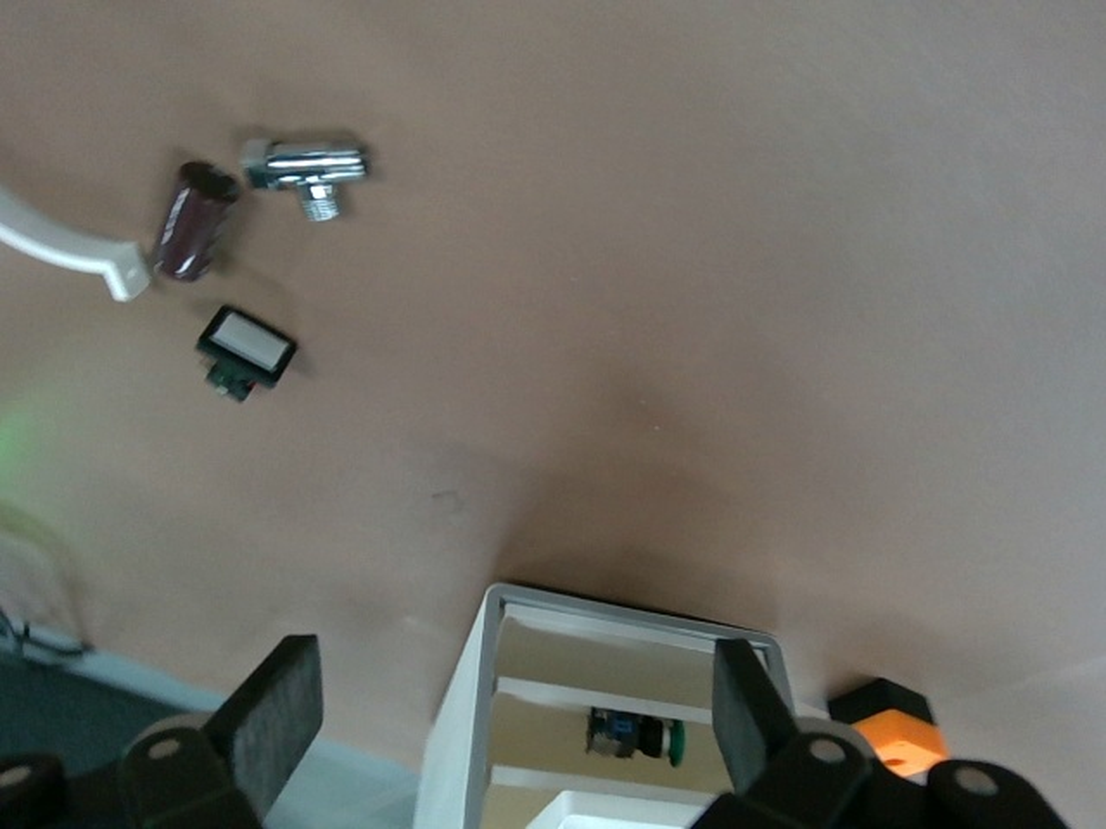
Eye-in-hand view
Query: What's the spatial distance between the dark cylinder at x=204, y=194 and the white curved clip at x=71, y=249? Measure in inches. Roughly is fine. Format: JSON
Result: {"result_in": 4}
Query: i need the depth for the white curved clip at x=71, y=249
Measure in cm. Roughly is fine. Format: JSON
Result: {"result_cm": 37}
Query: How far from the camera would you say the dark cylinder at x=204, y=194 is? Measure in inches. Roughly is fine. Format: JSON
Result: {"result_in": 13}
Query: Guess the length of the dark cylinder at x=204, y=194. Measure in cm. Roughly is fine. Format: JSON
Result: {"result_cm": 7}
